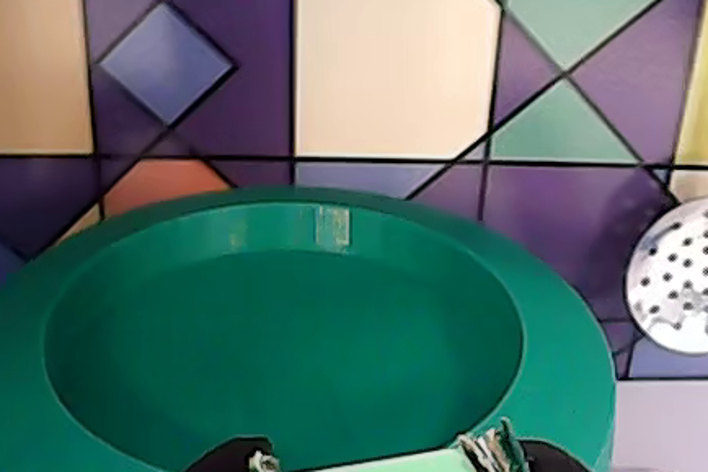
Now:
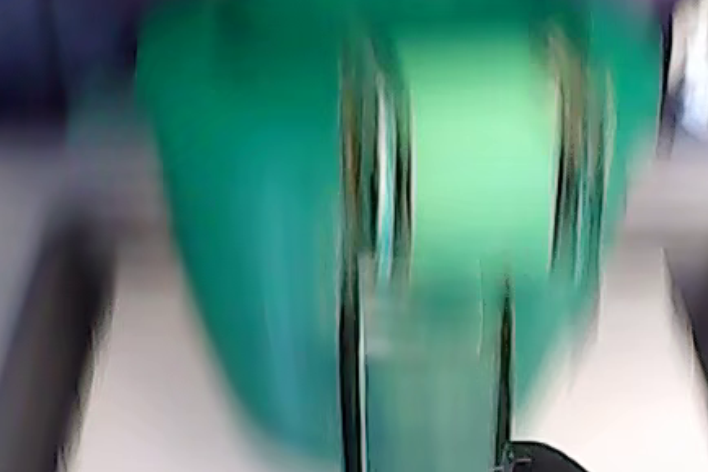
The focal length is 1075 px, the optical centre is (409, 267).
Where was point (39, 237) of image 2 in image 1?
out of view
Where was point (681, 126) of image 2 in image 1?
[641, 344]
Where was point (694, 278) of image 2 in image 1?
out of view
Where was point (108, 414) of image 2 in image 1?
out of view
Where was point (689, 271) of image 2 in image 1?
out of view
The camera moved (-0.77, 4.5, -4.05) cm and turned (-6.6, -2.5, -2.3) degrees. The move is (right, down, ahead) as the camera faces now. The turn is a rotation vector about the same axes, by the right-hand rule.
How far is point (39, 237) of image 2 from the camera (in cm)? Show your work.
Same point in image 1: out of view, so can't triangulate
Depth ≈ 38.6 cm
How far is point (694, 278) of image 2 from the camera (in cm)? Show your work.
Same point in image 1: out of view, so can't triangulate
Depth ≈ 40.6 cm
